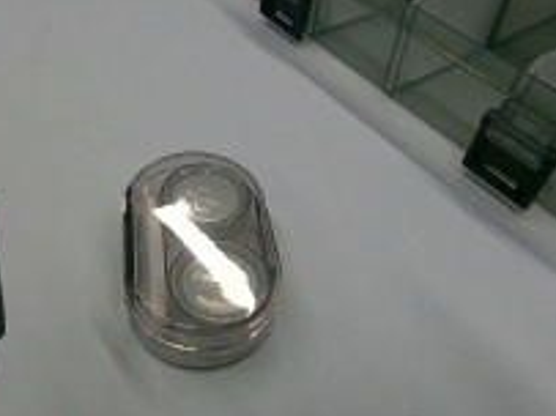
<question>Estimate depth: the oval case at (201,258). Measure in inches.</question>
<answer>Depth: 6.1in.</answer>
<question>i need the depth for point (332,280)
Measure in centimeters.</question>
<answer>Depth: 17.9cm.</answer>
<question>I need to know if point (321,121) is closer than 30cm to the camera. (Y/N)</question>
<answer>Y</answer>
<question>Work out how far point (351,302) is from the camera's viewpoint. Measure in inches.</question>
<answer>It's about 6.9in away.</answer>
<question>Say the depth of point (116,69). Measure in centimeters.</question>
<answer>Looks like 23.6cm.</answer>
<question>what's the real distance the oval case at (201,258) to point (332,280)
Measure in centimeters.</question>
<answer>About 4.4cm.</answer>
